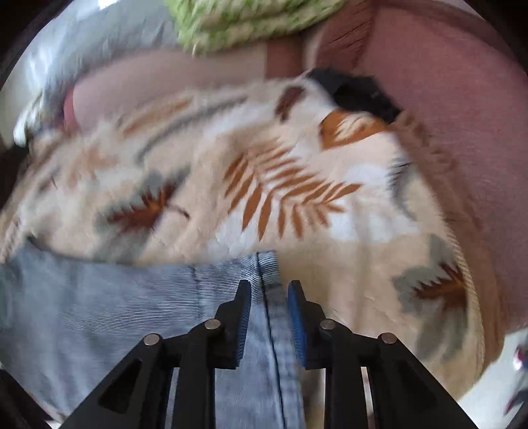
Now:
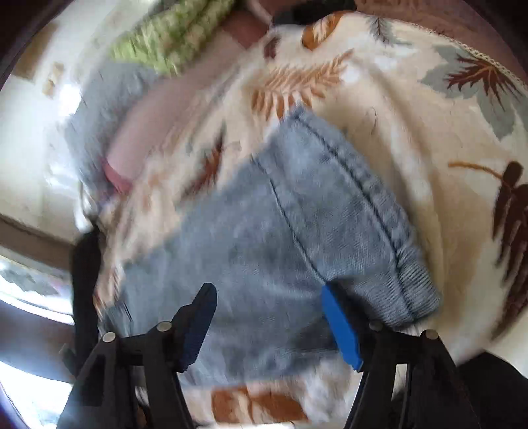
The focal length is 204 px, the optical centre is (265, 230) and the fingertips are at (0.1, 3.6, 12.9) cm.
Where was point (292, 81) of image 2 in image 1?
[282, 179]
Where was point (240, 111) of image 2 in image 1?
[211, 168]
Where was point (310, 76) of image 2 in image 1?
[302, 188]
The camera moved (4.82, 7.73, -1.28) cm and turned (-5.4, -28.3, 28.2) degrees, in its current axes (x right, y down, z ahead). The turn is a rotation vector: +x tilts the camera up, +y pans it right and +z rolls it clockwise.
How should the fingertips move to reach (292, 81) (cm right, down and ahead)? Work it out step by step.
In image 1: (282, 179)
Lens distortion: too large to triangulate
Depth by eye ~ 19.6 cm
Right of the camera ~ 3.3 cm
Down from the camera ~ -18.0 cm
From the fingertips = (right, down, depth) - fingertips = (3.3, -18.0, 19.6) - (0.1, 3.6, 12.9) = (3.2, -21.6, 6.7) cm
If I closed now, would that point be between the fingertips? no
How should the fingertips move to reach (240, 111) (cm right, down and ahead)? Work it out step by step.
In image 1: (211, 168)
Lens distortion: too large to triangulate
Depth by eye ~ 23.2 cm
Right of the camera ~ -3.3 cm
Down from the camera ~ -15.6 cm
From the fingertips = (right, down, depth) - fingertips = (-3.3, -15.6, 23.2) - (0.1, 3.6, 12.9) = (-3.4, -19.2, 10.3) cm
If I closed now, would that point be between the fingertips? no
